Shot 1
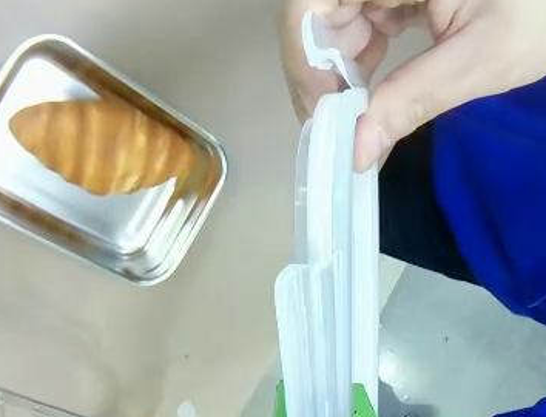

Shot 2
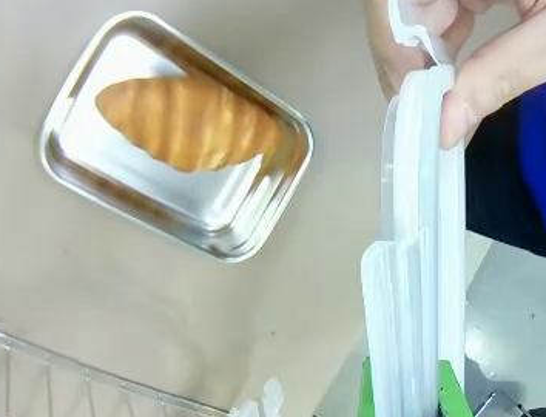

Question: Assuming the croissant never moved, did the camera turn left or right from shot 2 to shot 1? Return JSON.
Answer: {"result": "right"}

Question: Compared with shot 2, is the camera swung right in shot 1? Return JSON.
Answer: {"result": "yes"}

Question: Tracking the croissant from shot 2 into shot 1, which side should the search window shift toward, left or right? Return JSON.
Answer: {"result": "left"}

